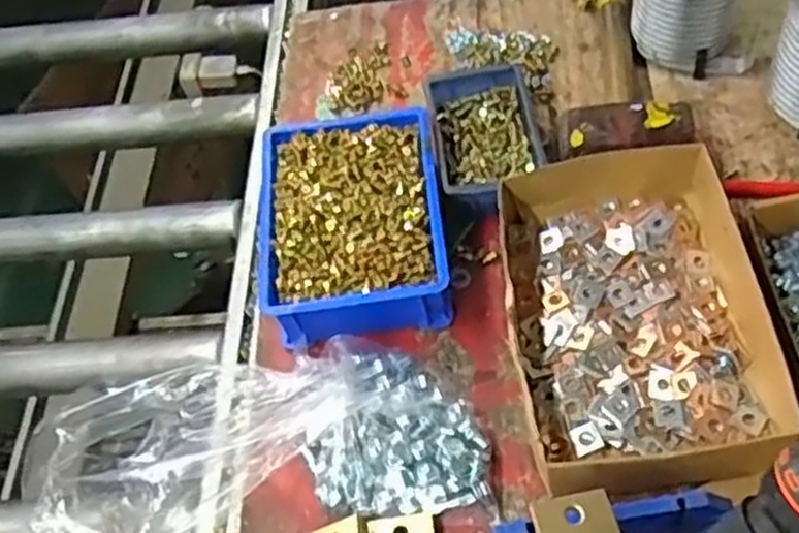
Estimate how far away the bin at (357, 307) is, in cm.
71.2
